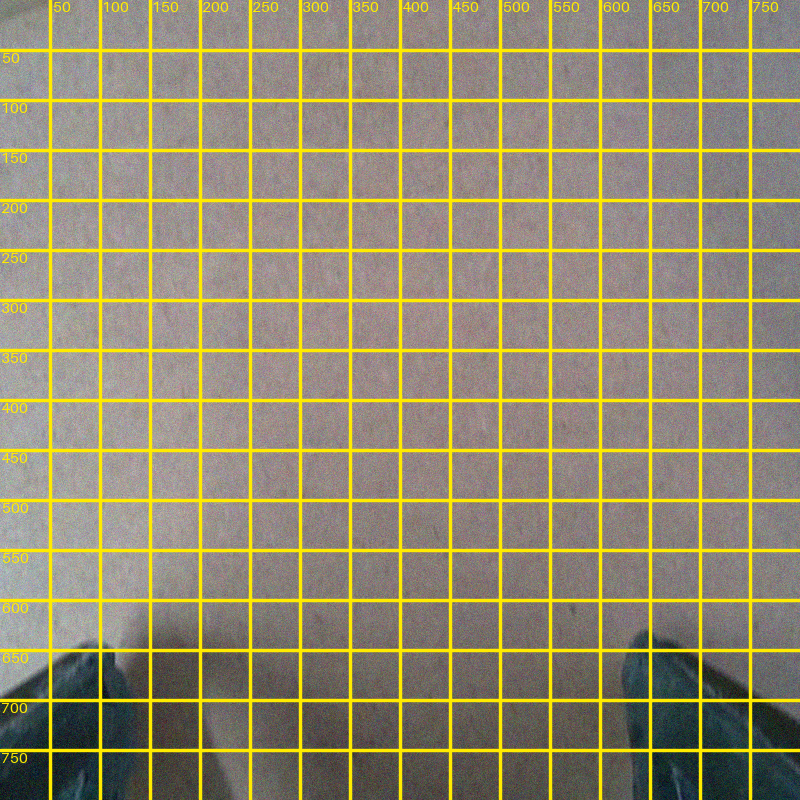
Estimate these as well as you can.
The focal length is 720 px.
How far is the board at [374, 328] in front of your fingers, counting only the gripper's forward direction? 5.0 cm
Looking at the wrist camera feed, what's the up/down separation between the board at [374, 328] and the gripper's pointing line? 3.4 cm up
